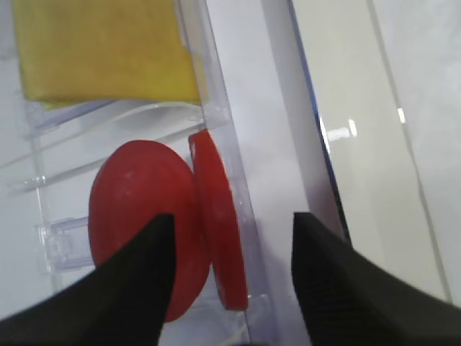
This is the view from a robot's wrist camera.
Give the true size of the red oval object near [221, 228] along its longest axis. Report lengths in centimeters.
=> 7.4
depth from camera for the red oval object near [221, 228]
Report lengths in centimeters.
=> 13.7
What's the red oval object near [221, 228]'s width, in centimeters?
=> 1.3
